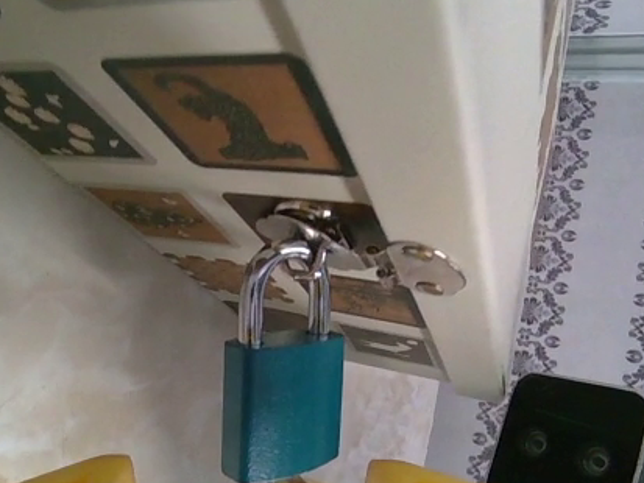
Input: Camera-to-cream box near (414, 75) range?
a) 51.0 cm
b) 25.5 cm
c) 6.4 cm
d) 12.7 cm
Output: c
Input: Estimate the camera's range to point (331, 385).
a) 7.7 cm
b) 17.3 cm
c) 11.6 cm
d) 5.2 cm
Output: c
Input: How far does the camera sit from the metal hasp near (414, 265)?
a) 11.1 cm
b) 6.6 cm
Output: a
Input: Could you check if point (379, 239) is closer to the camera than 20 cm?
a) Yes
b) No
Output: a
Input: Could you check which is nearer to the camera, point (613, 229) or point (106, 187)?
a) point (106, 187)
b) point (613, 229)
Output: a
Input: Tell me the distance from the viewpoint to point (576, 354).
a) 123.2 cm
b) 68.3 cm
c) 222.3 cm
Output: b
